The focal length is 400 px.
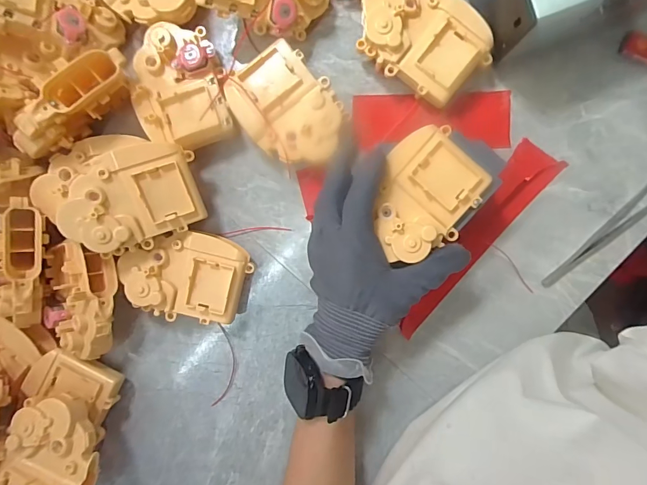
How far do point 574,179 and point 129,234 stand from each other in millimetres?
356

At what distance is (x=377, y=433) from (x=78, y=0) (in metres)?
0.428

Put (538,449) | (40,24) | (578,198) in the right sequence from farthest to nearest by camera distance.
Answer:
(578,198)
(40,24)
(538,449)

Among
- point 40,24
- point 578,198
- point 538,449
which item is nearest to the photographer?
point 538,449

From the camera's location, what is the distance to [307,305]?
350mm

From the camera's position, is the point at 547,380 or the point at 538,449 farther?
the point at 547,380

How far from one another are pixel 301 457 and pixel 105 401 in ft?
0.550

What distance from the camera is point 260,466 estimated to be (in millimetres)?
360

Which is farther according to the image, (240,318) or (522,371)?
(240,318)

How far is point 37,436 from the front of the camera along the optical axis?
296 mm

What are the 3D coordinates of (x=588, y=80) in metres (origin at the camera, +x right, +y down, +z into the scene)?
(0.219, -0.133, 0.328)

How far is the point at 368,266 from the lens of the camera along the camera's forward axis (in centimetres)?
27.8

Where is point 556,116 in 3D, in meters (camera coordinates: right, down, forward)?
(0.194, -0.105, 0.331)

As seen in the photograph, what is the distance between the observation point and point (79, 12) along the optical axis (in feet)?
1.009

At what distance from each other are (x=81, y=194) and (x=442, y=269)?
0.848ft

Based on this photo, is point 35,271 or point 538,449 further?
point 35,271

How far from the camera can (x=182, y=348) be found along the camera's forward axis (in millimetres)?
360

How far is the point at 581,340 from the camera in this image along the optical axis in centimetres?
35.2

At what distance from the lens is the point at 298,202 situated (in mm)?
345

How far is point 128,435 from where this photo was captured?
14.51 inches

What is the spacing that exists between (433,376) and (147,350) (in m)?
0.255

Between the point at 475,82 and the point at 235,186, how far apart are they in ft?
0.721

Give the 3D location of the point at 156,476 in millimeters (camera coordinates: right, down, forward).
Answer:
(-152, 213, 367)
